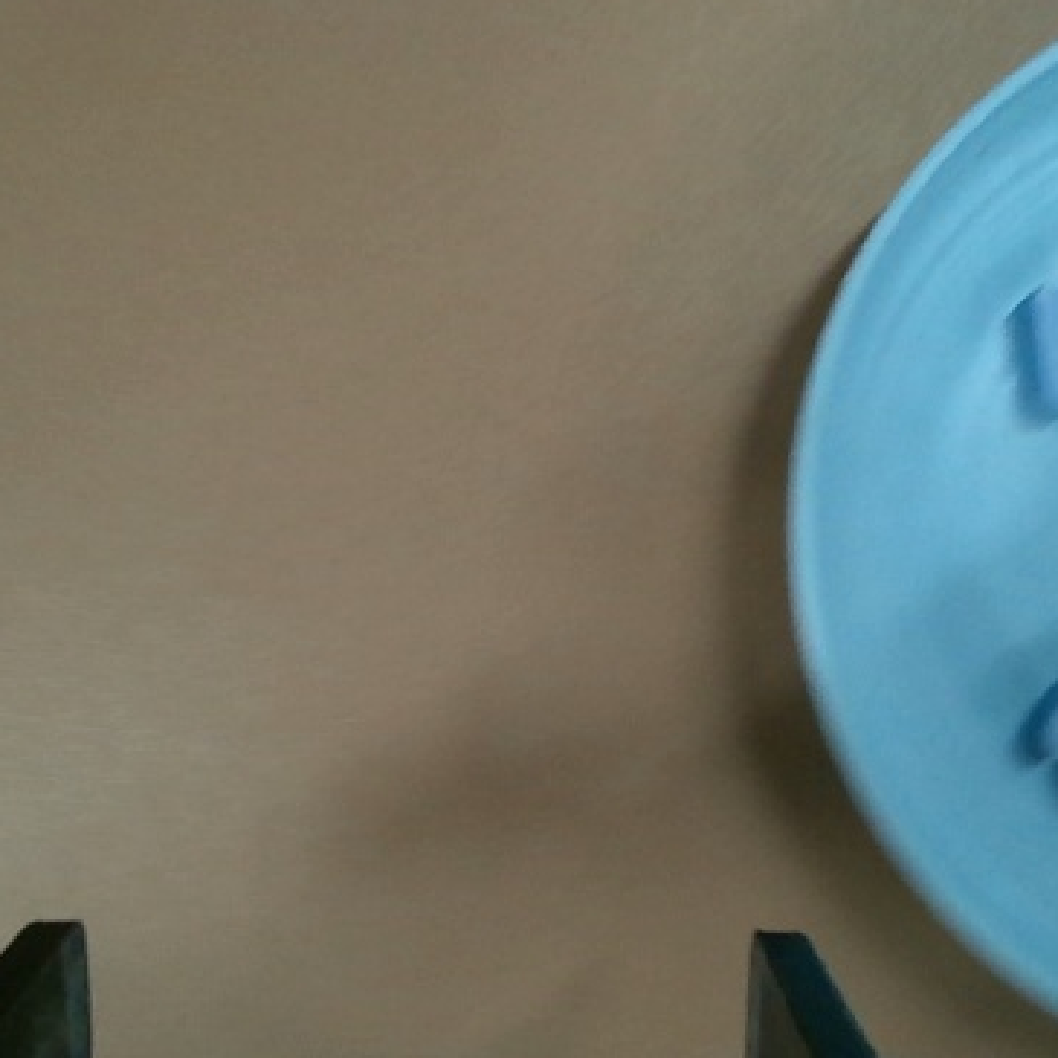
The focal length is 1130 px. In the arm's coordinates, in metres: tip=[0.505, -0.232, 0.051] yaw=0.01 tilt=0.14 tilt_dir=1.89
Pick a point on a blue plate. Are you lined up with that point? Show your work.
Blue plate: pixel (992, 546)
Spot straight below the gripper: (451, 887)
Gap right in the image ≈ 0.106 m
Gap up in the image ≈ 0.065 m
Image right, in the arm's axes = (cos(yaw), sin(yaw)) = (cos(0.01), sin(0.01)) = (1.000, 0.010)
Image up, in the arm's axes = (-sin(yaw), cos(yaw)) = (-0.010, 1.000)
Move = gap right × image right + gap up × image up = 0.106 × (1.000, 0.010) + 0.065 × (-0.010, 1.000) = (0.105, 0.066) m
New position = tip + move = (0.505, -0.232) + (0.105, 0.066) = (0.610, -0.166) m
Distance to move = √(0.105² + 0.066²) = 0.124 m
Lined up (within 0.02 m)? 0.124 ≥ 0.02, so no
